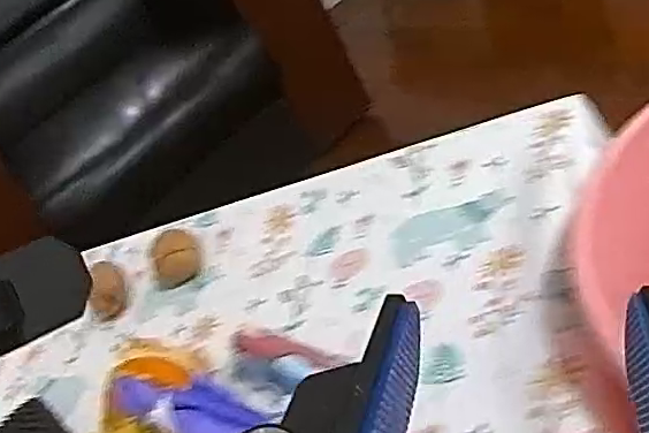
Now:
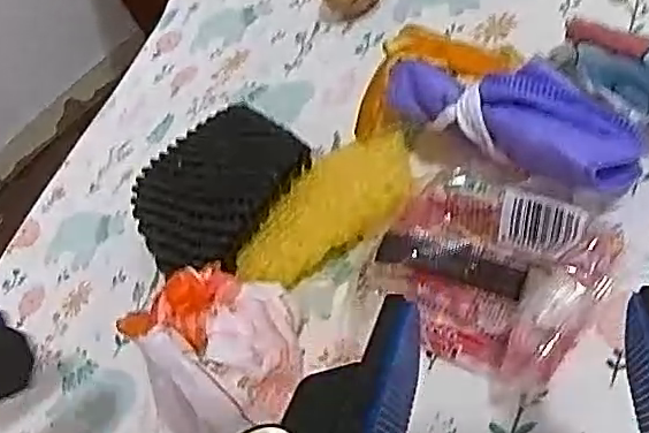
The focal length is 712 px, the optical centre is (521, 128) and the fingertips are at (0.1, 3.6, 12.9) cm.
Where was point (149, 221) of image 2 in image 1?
out of view
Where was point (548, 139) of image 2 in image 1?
[212, 432]
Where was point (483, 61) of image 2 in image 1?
[177, 372]
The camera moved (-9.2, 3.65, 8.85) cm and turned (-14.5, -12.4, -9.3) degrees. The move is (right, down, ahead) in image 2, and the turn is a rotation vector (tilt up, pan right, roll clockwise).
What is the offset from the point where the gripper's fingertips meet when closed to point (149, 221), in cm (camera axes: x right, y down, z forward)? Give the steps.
Same point in image 1: out of view, so can't triangulate
Depth ≈ 28.2 cm
Right of the camera ≈ -16.5 cm
Down from the camera ≈ 4.1 cm
Offset = (right, down, depth) - fingertips = (-16.5, 4.1, 28.2) - (0.1, 3.6, 12.9) = (-16.6, 0.5, 15.3) cm
Between the fingers? no
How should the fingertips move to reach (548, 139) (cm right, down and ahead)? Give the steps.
Same point in image 1: (212, 432)
Lens distortion: too large to triangulate
Depth ≈ 21.4 cm
Right of the camera = (x - centre x) · depth / focal length = (548 - 521) · 21.4 / 712 = 0.8 cm
Down from the camera = (y - centre y) · depth / focal length = (139 - 128) · 21.4 / 712 = 0.3 cm
Offset = (right, down, depth) - fingertips = (0.8, 0.3, 21.4) - (0.1, 3.6, 12.9) = (0.7, -3.3, 8.5) cm
Between the fingers? no
